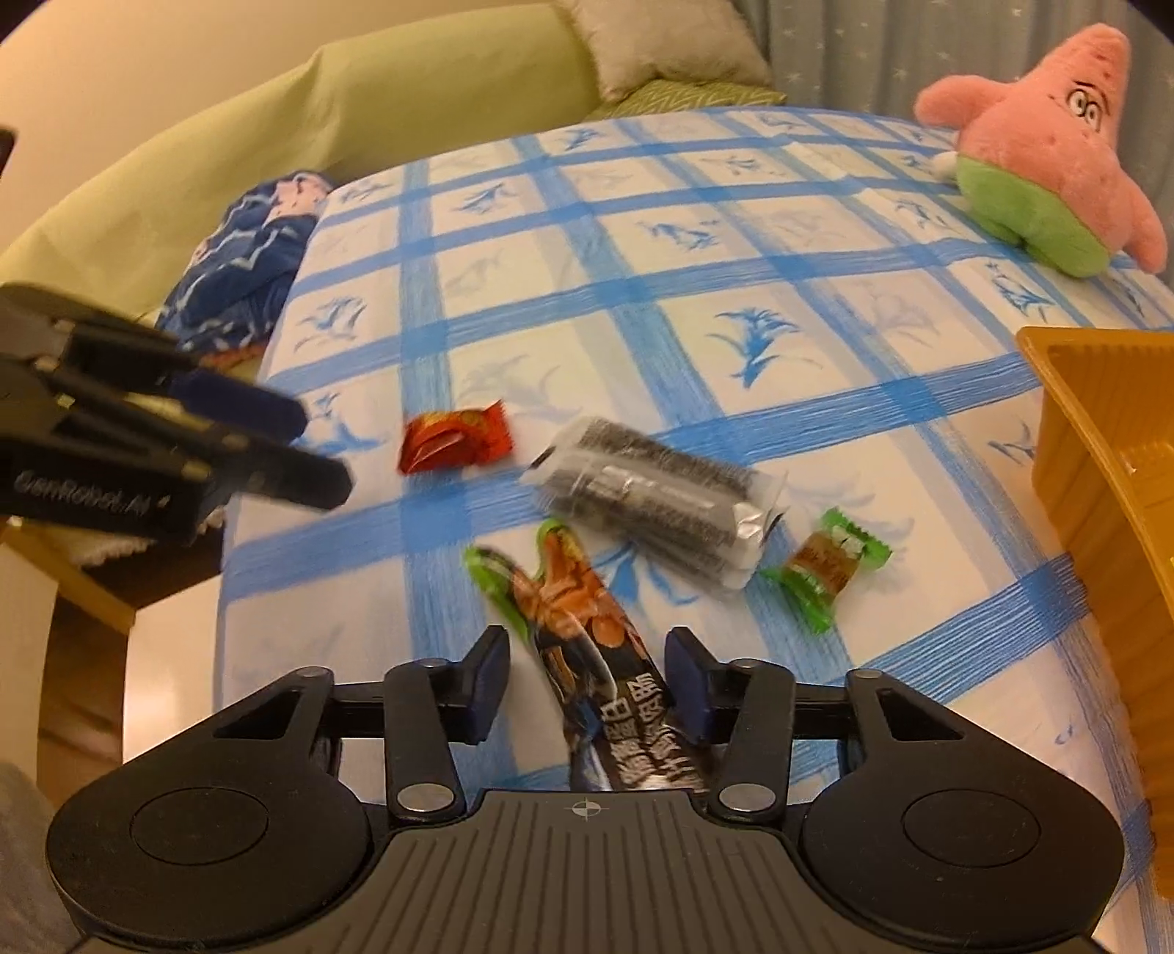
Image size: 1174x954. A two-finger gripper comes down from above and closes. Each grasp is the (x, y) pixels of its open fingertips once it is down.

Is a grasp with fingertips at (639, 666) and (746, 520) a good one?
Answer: No

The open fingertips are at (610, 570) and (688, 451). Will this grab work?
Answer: Yes

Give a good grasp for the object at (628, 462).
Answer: [[582, 579], [682, 433]]

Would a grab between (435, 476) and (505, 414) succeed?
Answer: No

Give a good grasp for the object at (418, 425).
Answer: [[456, 501], [457, 404]]

